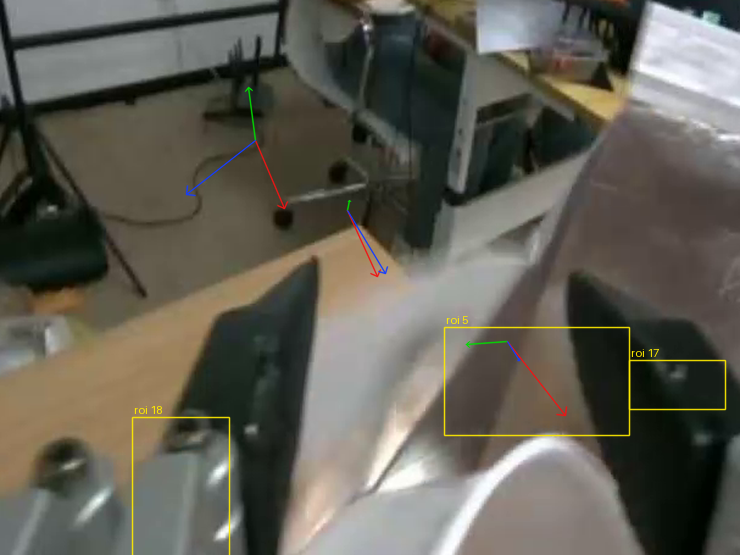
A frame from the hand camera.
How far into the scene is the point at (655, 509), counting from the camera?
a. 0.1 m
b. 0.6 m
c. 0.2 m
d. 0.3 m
a
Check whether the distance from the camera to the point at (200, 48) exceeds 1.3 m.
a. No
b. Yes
b
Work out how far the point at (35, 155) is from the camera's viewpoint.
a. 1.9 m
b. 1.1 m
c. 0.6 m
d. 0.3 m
a
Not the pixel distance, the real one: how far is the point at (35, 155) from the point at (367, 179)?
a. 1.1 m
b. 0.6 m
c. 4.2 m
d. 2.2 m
a
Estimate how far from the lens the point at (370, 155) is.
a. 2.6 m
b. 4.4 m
a
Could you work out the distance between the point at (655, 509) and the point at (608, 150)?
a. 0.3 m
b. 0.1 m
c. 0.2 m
c
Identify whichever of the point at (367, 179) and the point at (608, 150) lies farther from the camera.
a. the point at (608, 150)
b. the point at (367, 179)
b
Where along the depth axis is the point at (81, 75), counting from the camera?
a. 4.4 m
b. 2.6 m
b
